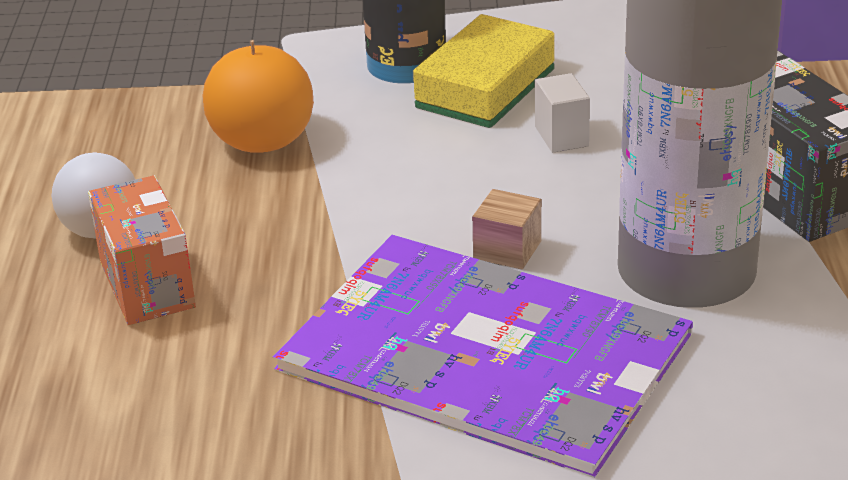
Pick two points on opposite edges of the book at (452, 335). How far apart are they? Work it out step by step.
True size ≈ 20.9 cm
Endpoints: (332, 295), (646, 400)
Size in pixels = √((646 - 332)² + (400 - 295)²) = 331 px
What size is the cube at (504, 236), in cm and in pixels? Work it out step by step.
True size ≈ 4.7 cm
Endpoints: (499, 264), (514, 193)
Size in pixels = √((514 - 499)² + (264 - 193)²) = 73 px
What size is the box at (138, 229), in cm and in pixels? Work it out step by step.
True size ≈ 9.1 cm
Endpoints: (127, 182), (159, 316)
Size in pixels = √((159 - 127)² + (316 - 182)²) = 138 px
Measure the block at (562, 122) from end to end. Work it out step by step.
True size ≈ 5.4 cm
Endpoints: (562, 75), (562, 150)
Size in pixels = 150 - 75 = 75 px
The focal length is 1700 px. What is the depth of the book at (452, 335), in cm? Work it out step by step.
Depth = focal length × true size / size in pixels = 1700 × 20.9 / 331 = 107.3 cm
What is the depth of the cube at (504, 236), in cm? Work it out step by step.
Depth = focal length × true size / size in pixels = 1700 × 4.7 / 73 = 109.5 cm
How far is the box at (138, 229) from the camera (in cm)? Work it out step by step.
Depth = focal length × true size / size in pixels = 1700 × 9.1 / 138 = 112.1 cm
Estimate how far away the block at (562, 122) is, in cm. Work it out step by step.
Depth = focal length × true size / size in pixels = 1700 × 5.4 / 75 = 122.4 cm
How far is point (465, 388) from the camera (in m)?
0.975
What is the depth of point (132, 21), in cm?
331.4
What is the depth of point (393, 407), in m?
0.977
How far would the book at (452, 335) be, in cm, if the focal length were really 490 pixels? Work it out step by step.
Depth = focal length × true size / size in pixels = 490 × 20.9 / 331 = 30.9 cm
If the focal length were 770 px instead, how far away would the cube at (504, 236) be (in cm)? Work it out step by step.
Depth = focal length × true size / size in pixels = 770 × 4.7 / 73 = 49.6 cm
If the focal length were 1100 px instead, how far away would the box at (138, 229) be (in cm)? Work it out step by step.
Depth = focal length × true size / size in pixels = 1100 × 9.1 / 138 = 72.5 cm
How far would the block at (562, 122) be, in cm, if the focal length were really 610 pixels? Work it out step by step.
Depth = focal length × true size / size in pixels = 610 × 5.4 / 75 = 43.9 cm
